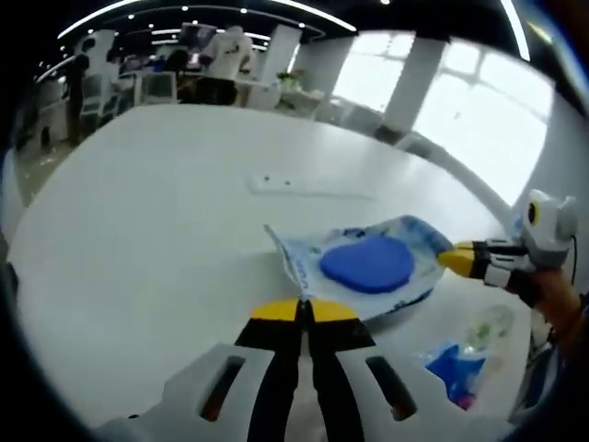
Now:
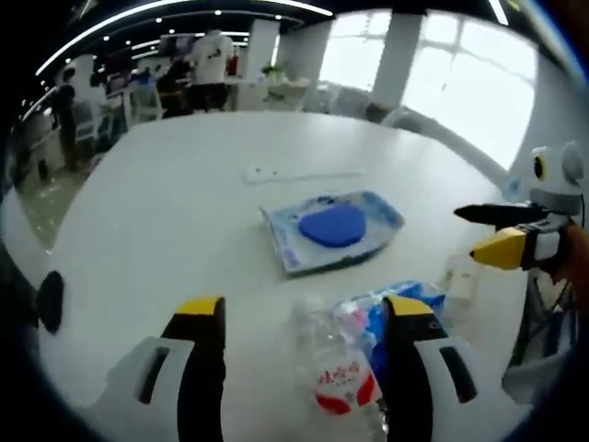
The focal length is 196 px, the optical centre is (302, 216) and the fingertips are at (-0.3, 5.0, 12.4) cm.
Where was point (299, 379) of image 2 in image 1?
out of view
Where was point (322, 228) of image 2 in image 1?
[354, 268]
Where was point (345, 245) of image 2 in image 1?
[390, 289]
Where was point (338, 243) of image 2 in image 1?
[380, 287]
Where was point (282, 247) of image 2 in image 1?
[302, 286]
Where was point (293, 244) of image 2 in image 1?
[315, 286]
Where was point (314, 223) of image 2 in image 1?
[342, 260]
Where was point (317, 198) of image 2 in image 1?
[342, 230]
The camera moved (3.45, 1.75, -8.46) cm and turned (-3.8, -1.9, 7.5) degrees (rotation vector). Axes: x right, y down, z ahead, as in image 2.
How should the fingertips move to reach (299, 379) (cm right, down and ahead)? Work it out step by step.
Same point in image 1: out of view, so can't triangulate
Estimated depth ≈ 13.2 cm
Right of the camera ≈ -0.2 cm
Down from the camera ≈ 14.9 cm
From the fingertips = (right, down, depth) - fingertips = (-0.2, 14.9, 13.2) - (-0.3, 5.0, 12.4) = (0.1, 9.9, 0.8) cm
Between the fingers? no
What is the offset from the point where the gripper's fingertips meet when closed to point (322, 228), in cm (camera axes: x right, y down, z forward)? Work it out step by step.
Same point in image 1: (354, 268)
Lens distortion: small
With the camera's turn undone = (354, 268) rotated by (3.8, 1.9, -7.5) degrees = (366, 247)
Parallax in x = 366 - 322 = 44 px
Pixels from centre = 366 - 302 = 64 px
Depth = (focal length × move right - pixels from centre × move ahead) / parallax = (196 × 3.45 - 64 × (-8.46)) / 44 = (676.2 - (-541.44)) / 44 = 1217.64 / 44 = 27.7 cm
Right of the camera = (x - centre x) × depth / focal length = (322 - 302) × 27.7 / 196 = 2.8 cm
Down from the camera = (y - centre y) × depth / focal length = (228 - 216) × 27.7 / 196 = 1.7 cm
From the fingertips = (right, down, depth) - fingertips = (2.8, 1.7, 27.7) - (-0.3, 5.0, 12.4) = (3.1, -3.3, 15.3) cm
Between the fingers? no
